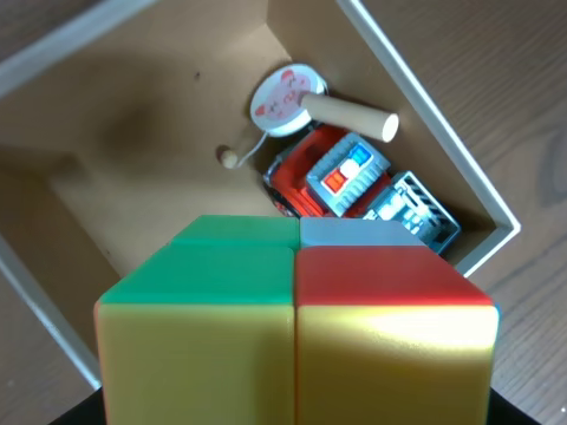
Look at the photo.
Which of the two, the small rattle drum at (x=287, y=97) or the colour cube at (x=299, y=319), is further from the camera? the small rattle drum
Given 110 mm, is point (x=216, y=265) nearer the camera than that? yes
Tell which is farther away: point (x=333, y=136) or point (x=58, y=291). point (x=333, y=136)
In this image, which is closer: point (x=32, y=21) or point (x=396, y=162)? point (x=396, y=162)
